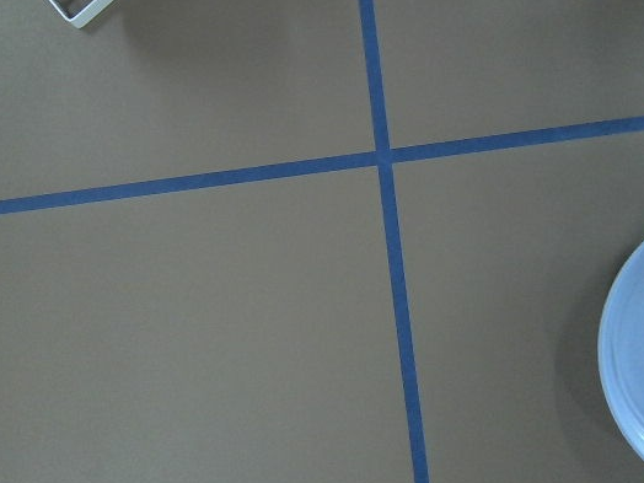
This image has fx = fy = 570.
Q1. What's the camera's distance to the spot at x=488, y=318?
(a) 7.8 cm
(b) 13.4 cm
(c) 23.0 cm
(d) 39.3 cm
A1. d

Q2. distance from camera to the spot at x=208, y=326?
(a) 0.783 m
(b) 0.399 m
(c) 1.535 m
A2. b

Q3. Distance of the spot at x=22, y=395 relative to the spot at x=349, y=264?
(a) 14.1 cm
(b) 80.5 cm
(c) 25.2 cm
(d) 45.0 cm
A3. c

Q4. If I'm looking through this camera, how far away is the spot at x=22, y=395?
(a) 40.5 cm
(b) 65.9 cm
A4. a

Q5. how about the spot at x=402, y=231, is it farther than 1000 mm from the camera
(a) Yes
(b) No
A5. b

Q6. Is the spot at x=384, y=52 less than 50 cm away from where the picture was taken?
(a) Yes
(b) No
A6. a

